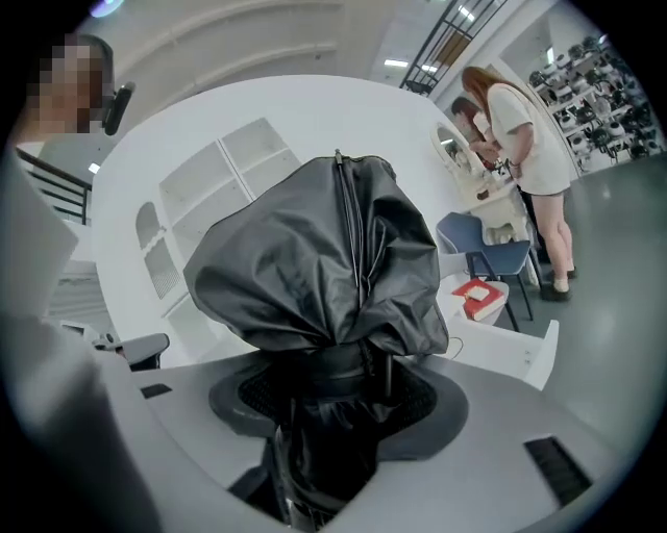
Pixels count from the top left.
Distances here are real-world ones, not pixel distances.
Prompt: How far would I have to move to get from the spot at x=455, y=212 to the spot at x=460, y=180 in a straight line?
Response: 37.4 cm

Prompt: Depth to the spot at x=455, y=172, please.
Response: 107.8 cm

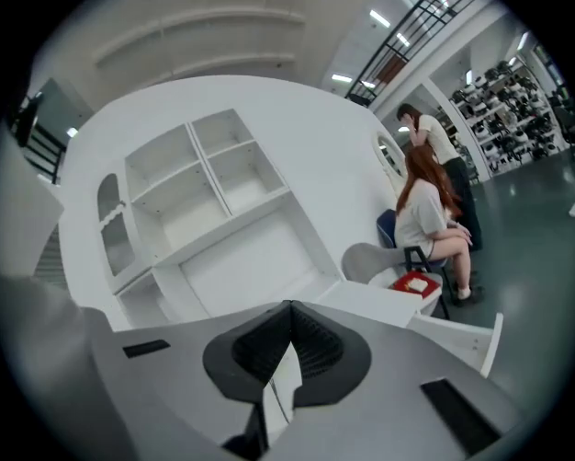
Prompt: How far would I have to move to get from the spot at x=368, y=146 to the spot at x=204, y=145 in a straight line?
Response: 154.5 cm

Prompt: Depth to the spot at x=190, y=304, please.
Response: 56.4 cm

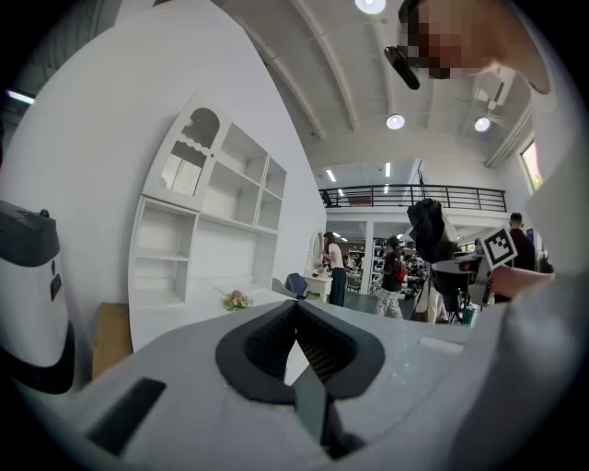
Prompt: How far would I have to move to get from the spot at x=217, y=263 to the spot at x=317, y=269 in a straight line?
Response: 172.5 cm

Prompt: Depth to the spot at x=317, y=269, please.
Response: 225.9 cm

